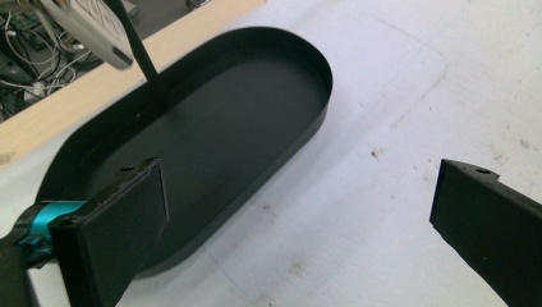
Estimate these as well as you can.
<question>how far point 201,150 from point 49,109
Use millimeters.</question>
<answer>approx. 210 mm</answer>
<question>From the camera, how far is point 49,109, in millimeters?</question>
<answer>approx. 327 mm</answer>
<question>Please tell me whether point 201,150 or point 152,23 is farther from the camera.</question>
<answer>point 152,23</answer>
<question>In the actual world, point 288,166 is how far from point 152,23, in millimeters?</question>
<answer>approx. 1384 mm</answer>
